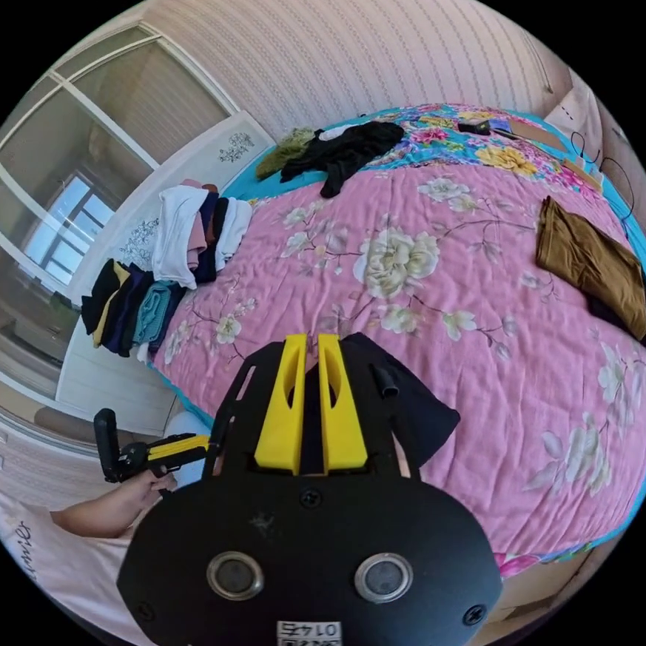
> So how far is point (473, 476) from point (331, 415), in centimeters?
25.2 cm.
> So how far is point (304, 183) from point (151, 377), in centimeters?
141.6 cm.
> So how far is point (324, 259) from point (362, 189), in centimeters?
26.1 cm.
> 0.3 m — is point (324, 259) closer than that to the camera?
No.
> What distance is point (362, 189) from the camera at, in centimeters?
50.6 cm.
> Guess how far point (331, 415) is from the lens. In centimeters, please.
7.0 cm.
